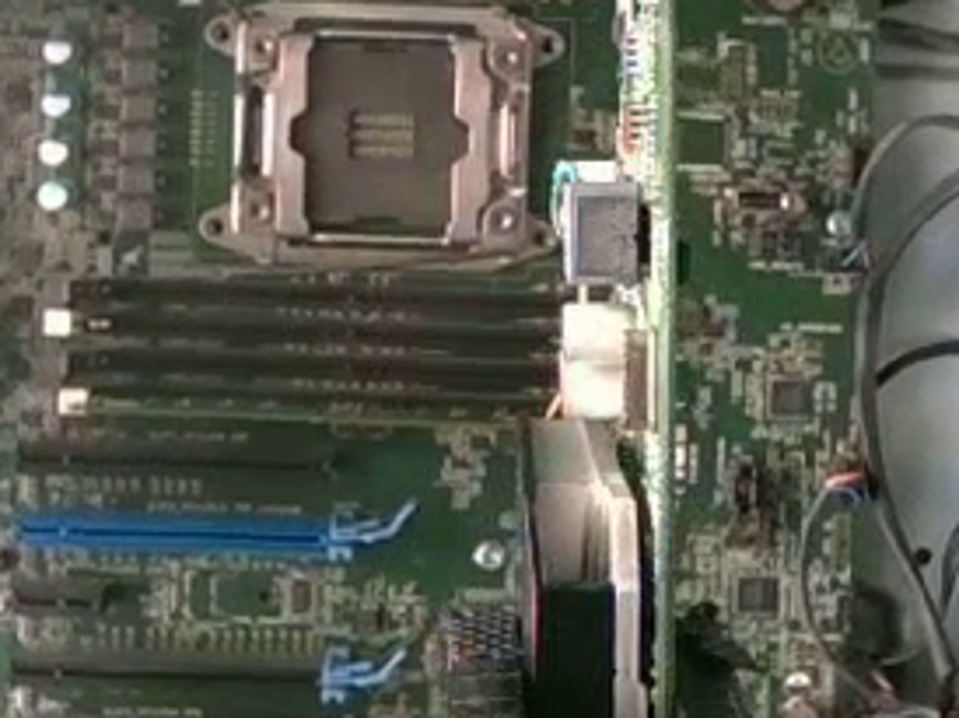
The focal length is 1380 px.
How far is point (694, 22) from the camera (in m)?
0.402
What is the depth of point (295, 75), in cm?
39.3
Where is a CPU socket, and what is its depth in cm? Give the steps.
Pixel: (379, 113)
Endpoints: (236, 129), (526, 140)
Size in the image = √((526 − 236)² + (140 − 129)²) = 290 px
Physical size ≈ 8.3 cm
Distance = focal length × physical size ÷ size in the image = 1380 × 8.3 ÷ 290 = 39.5 cm
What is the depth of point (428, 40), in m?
0.395
